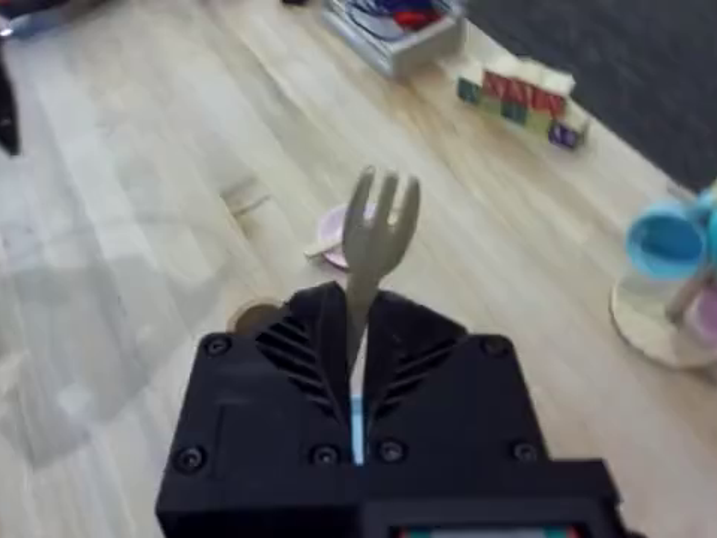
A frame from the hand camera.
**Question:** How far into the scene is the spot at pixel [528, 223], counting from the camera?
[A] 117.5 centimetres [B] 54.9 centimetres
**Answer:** [B]

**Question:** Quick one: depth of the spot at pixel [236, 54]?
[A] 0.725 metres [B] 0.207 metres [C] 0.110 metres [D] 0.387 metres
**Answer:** [A]

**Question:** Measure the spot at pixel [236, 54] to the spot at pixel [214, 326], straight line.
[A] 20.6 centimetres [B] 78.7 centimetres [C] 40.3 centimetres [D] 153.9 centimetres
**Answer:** [C]

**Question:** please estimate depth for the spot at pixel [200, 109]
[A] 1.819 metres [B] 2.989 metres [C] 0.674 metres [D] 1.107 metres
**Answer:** [C]

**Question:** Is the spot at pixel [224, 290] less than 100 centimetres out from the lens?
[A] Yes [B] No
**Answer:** [A]

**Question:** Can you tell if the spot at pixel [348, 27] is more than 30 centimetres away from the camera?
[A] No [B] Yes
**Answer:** [B]

